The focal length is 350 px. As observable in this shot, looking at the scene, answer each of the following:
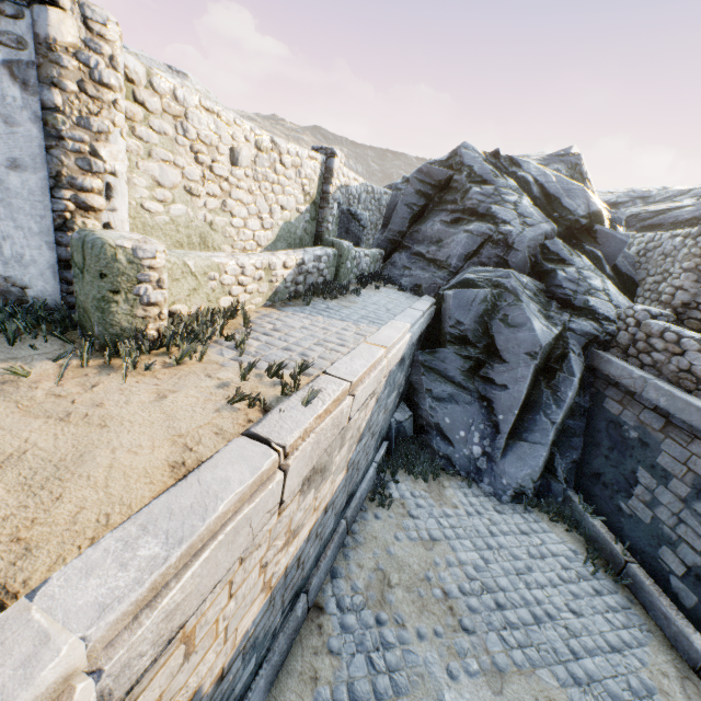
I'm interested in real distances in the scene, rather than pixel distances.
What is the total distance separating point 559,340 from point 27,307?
9.74 meters

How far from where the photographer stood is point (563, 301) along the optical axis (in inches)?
342

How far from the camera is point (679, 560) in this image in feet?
18.7

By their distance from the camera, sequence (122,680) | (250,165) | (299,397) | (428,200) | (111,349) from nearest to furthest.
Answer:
(122,680) < (299,397) < (111,349) < (250,165) < (428,200)

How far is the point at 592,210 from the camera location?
10.2 metres

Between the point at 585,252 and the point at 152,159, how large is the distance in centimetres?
1060

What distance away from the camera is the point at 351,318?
678 centimetres

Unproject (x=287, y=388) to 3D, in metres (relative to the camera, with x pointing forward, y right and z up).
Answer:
(3.50, -0.63, -0.38)

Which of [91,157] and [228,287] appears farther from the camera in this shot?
[228,287]

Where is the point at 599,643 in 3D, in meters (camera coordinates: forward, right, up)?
(5.19, 3.69, -4.34)

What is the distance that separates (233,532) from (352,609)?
3922 millimetres

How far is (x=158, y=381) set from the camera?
3.39m

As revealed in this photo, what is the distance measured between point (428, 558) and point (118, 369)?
5.55 meters

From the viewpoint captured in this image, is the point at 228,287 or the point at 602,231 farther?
the point at 602,231

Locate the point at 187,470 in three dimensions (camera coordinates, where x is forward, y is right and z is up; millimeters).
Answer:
(2420, -1123, -828)

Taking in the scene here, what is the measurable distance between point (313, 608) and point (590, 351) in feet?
26.1

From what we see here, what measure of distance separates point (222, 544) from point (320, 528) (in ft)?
9.56

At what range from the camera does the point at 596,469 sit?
7.54 metres

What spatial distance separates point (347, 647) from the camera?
4.52m

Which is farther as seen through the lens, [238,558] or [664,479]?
[664,479]

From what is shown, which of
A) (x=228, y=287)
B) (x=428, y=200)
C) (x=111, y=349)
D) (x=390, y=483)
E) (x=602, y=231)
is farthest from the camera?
(x=428, y=200)

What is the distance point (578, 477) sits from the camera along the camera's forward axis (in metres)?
7.87

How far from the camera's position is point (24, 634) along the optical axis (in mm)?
1335
